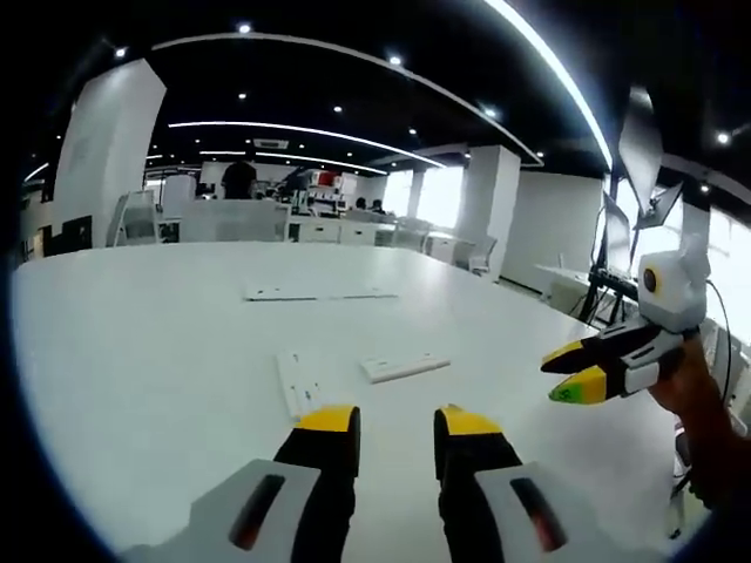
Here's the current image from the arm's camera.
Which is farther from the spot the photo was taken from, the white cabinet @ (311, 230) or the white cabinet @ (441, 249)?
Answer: white cabinet @ (441, 249)
